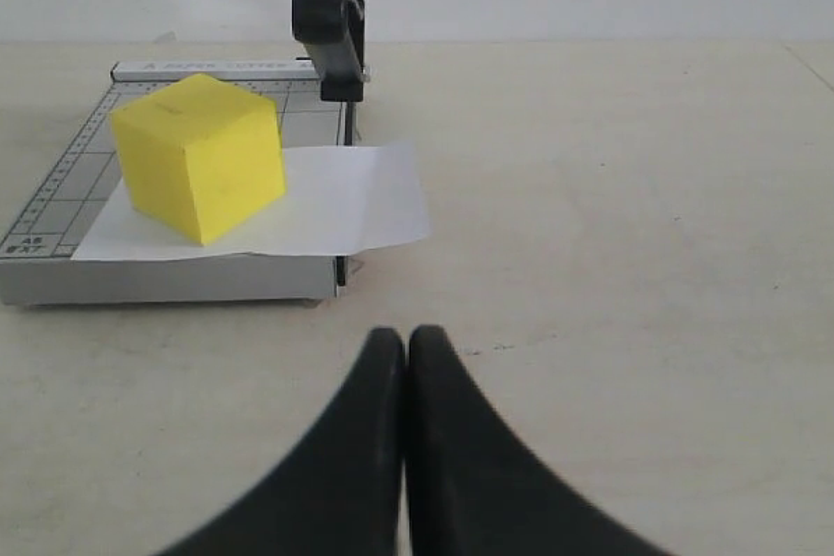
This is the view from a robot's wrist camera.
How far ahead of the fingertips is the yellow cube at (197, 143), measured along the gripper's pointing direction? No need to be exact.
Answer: 22 cm.
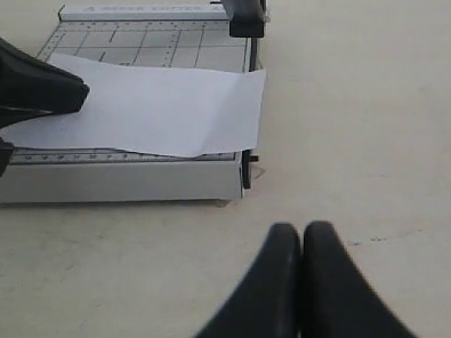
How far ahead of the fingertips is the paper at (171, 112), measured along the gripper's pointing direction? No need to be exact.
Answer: 28 cm.
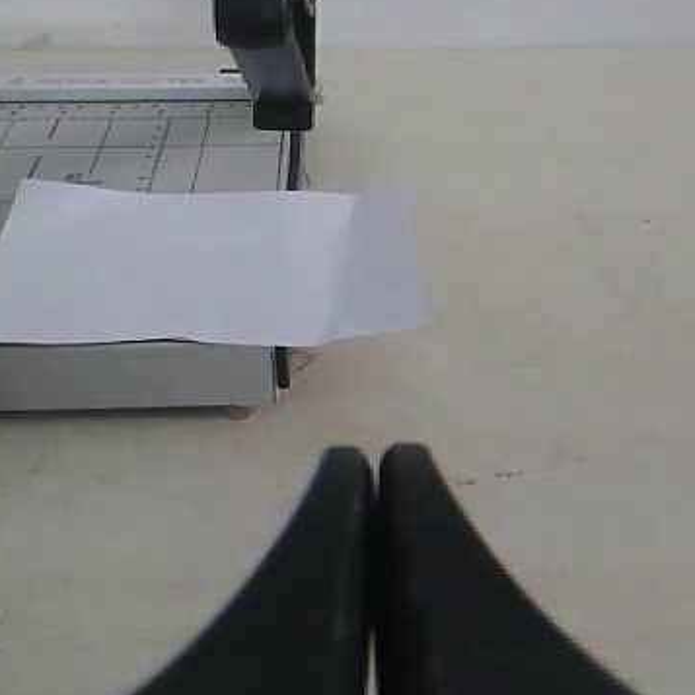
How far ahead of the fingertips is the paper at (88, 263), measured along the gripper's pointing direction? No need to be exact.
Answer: 27 cm.
